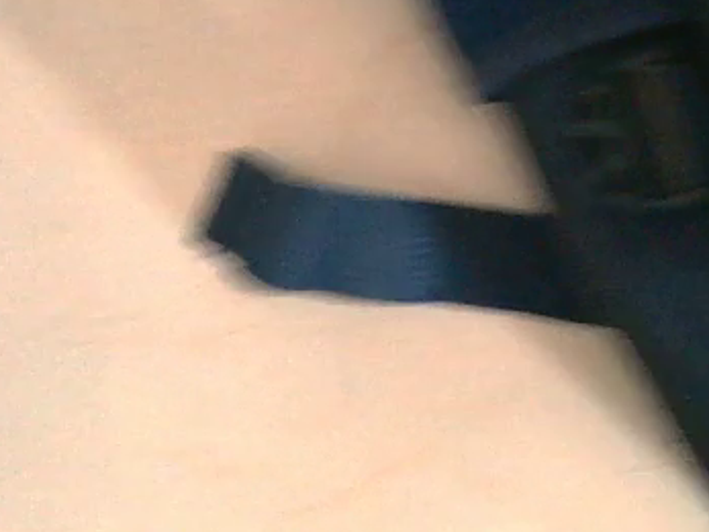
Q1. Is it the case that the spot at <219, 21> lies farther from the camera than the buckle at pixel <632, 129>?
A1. Yes

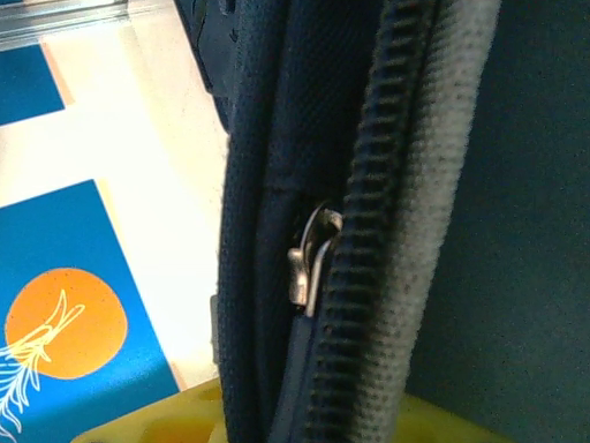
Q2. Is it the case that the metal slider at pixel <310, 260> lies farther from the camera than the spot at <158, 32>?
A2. No

